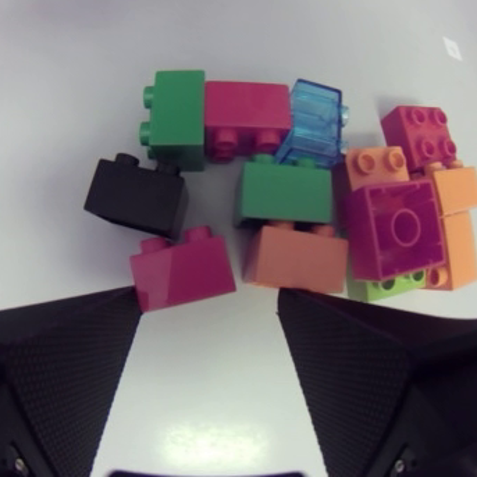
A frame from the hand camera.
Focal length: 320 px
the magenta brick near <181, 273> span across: 0.018 metres.
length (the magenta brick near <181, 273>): 0.031 metres.
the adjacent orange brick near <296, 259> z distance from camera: 0.101 metres.
